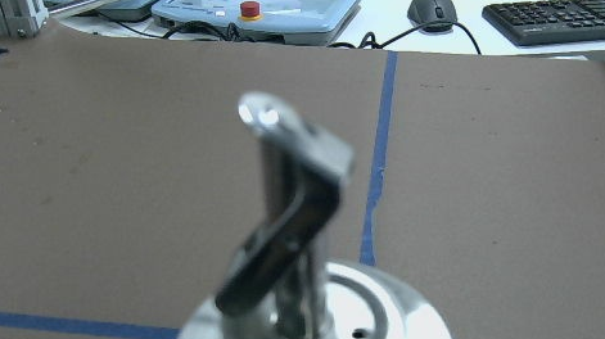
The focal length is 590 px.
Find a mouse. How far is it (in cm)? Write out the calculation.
Pixel: (430, 8)
Edge pixels: (408, 18), (454, 7)
Apparent size = √((454 − 408)² + (18 − 7)²) = 47 px
True size ≈ 7.4 cm
Depth = focal length × true size ÷ apparent size = 590 × 7.4 ÷ 47 = 92.9 cm
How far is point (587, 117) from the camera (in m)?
0.513
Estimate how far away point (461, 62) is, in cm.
59.7
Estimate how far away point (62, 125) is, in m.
0.499
